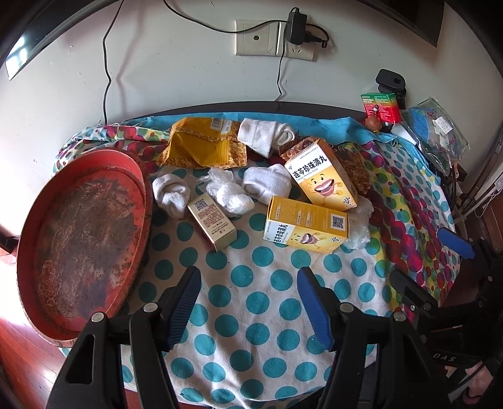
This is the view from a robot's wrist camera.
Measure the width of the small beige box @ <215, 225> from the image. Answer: Measured across, the small beige box @ <215, 225> comes to 2.9 centimeters.
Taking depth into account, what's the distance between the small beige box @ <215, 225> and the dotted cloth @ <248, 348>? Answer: The 3D distance between the small beige box @ <215, 225> and the dotted cloth @ <248, 348> comes to 13.4 centimeters.
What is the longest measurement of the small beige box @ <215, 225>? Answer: A ruler laid along the small beige box @ <215, 225> would read about 6.5 centimeters.
